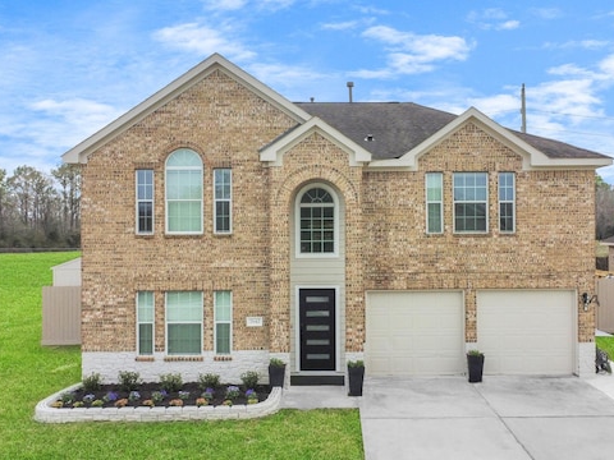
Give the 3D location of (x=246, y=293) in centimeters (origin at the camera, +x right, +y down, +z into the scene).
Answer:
(-143, 150, 1274)

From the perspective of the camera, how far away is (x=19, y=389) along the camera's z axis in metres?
12.7

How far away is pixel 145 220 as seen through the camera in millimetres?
12973

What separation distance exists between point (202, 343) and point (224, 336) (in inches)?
20.6

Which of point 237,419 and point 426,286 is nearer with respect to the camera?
point 237,419

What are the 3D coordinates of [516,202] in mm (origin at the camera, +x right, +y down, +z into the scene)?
(5162, -680, 12871)

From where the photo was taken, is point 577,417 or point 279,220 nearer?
point 577,417

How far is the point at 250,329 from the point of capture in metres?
12.7

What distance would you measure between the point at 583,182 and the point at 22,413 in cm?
1346

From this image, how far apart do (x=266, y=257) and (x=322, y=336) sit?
2.32m

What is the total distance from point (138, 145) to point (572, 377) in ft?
39.0

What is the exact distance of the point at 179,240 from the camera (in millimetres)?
12864

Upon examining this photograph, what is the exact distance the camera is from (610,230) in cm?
5880

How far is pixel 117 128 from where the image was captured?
12824mm

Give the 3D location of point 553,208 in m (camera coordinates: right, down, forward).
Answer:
(6.06, -0.52, 12.78)

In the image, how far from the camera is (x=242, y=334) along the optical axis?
1274 centimetres

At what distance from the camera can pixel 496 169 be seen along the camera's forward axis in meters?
12.9

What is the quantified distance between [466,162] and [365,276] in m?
3.75

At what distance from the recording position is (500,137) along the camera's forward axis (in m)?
12.8

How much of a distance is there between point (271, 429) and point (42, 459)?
145 inches

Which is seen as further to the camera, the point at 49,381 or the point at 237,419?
the point at 49,381
